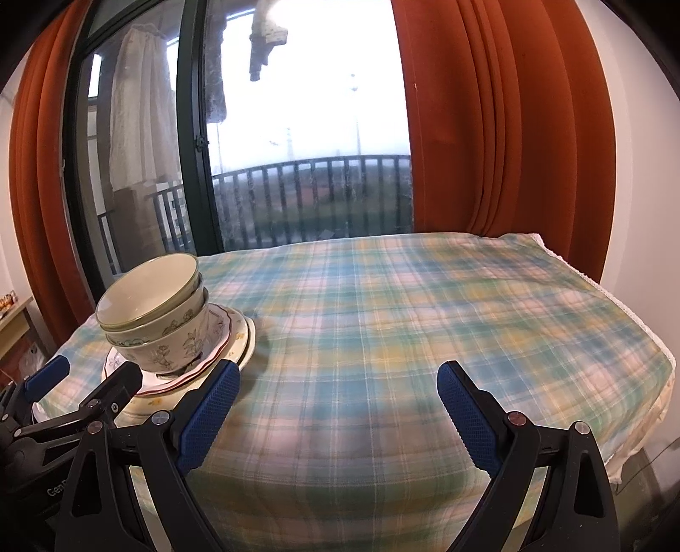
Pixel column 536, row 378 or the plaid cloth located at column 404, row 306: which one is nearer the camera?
Pixel column 536, row 378.
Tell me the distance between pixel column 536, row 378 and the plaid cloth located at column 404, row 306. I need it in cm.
21.7 cm.
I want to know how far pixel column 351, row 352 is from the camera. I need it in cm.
30.0 cm.
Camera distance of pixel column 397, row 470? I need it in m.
0.165 m.
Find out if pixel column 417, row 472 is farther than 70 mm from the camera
Yes.
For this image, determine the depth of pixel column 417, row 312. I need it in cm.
36.3 cm.
